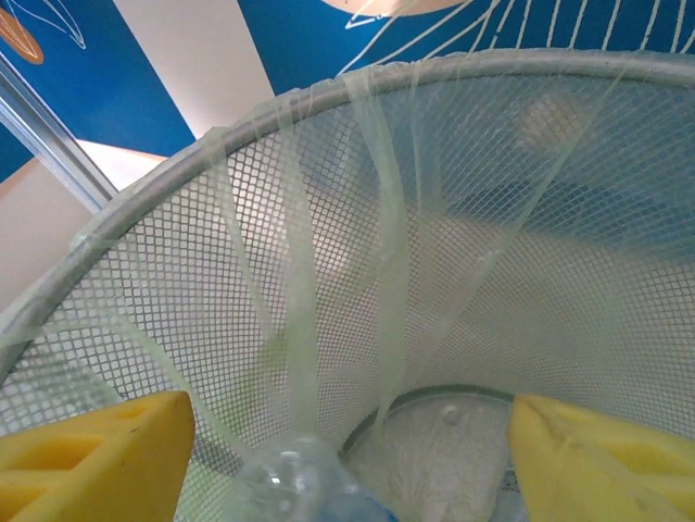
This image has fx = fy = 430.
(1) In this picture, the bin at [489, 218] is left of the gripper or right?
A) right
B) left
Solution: A
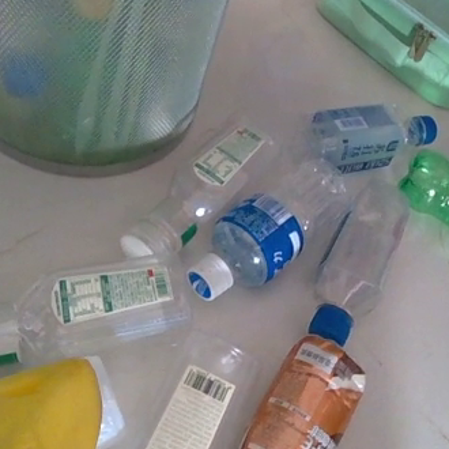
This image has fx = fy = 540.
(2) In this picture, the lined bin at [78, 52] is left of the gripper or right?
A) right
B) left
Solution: B
